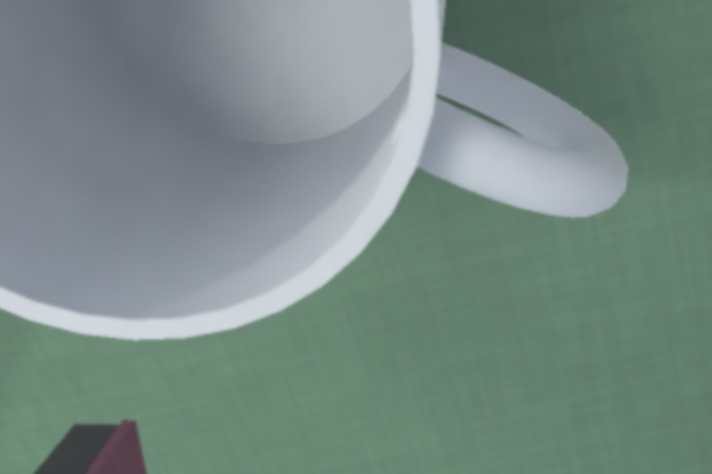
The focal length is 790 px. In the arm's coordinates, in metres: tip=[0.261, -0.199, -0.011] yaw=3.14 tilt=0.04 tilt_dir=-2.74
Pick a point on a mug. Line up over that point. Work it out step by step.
Mug: at (175, 59)
Going straight down, the gripper lands at: (448, 230)
Gap right in the image ~ -0.060 m
Gap up in the image ~ 0.043 m
Image right, in the arm's axes = (cos(yaw), sin(yaw)) = (cos(3.14), sin(3.14)) = (-1.000, 0.002)
Image up, in the arm's axes = (-sin(yaw), cos(yaw)) = (-0.002, -1.000)
Move = gap right * image right + gap up * image up = -0.060 * (-1.000, 0.002) + 0.043 * (-0.002, -1.000) = (0.060, -0.043) m
Target = tip + move = (0.261, -0.199) + (0.060, -0.043) = (0.321, -0.242) m
Distance to move = sqrt(0.060**2 + (-0.043)**2) = 0.074 m
Lined up before the move (within 0.02 m)? 0.074 >= 0.02, so no
